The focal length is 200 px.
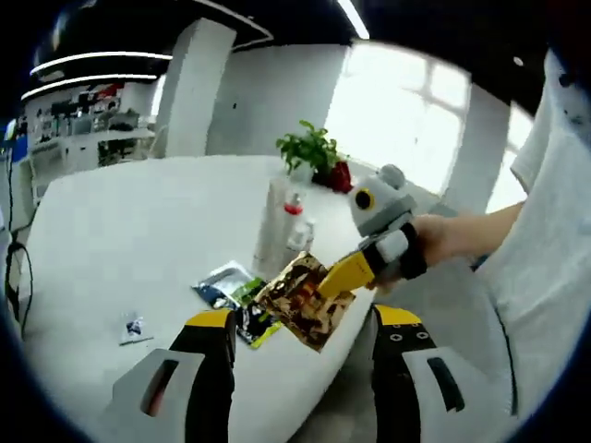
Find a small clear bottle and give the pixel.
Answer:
[304,236]

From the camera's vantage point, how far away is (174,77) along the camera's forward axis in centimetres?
178.6

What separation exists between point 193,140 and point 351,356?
320.1 cm

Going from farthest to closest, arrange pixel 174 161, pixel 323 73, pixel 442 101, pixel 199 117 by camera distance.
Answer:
1. pixel 199 117
2. pixel 323 73
3. pixel 442 101
4. pixel 174 161

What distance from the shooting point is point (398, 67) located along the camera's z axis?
1.768m

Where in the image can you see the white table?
(120, 231)

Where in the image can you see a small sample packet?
[134,327]

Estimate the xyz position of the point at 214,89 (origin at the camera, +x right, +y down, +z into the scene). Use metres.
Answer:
(-1.308, -2.013, 2.327)

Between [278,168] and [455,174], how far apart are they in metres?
2.126

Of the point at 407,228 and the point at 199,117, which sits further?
the point at 199,117

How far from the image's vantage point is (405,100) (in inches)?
74.37

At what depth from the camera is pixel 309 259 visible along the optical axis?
0.156 metres

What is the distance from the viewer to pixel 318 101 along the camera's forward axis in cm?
238.1

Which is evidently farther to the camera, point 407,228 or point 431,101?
point 431,101

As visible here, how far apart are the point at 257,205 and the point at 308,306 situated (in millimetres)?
565

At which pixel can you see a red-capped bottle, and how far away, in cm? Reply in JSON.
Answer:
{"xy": [294, 210], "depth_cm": 37.8}

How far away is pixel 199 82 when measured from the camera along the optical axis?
2.047 m

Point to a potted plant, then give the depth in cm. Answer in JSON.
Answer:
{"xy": [309, 148], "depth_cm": 103.2}

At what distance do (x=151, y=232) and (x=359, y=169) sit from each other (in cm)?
243.8

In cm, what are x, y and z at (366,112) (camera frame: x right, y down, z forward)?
(88.1, -142.4, 219.2)

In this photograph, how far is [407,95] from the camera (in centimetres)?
185.6

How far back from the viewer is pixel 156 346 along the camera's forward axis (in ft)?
0.548

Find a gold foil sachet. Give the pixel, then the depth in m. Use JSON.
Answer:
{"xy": [297, 300], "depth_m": 0.138}
